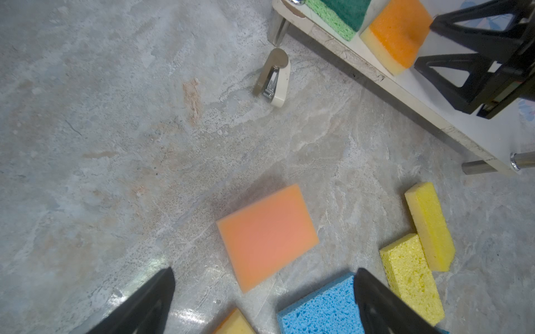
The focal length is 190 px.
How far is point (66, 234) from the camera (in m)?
0.169
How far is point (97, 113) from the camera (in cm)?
19.1
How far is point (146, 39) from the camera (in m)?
0.218
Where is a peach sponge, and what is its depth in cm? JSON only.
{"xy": [267, 234], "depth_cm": 20.0}
